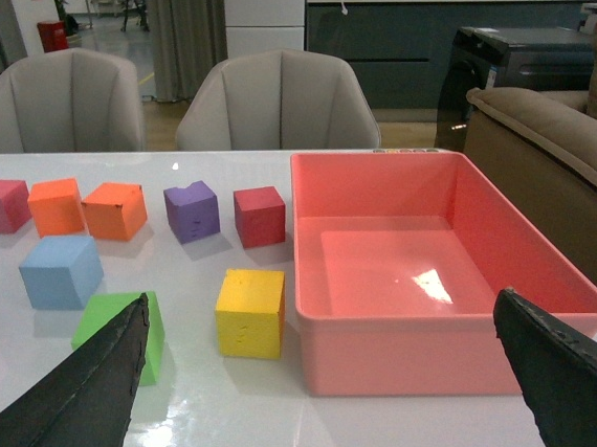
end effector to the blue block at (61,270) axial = 27.4 cm.
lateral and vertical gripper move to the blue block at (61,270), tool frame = 23.2 cm left, 20.8 cm down.
